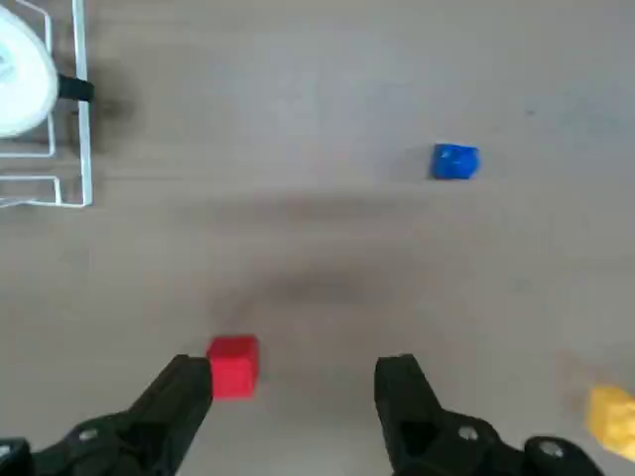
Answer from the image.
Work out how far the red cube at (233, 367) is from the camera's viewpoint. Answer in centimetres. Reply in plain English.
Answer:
39.1 cm or so.
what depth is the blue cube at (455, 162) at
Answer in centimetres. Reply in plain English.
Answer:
About 36.6 cm from the camera.
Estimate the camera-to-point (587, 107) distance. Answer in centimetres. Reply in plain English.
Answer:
I'd say 39.1 cm.
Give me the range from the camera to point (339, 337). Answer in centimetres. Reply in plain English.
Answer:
I'd estimate 44.4 cm.
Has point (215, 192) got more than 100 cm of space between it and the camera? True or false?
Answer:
False.
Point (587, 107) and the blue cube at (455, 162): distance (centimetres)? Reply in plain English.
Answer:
About 16.0 cm.
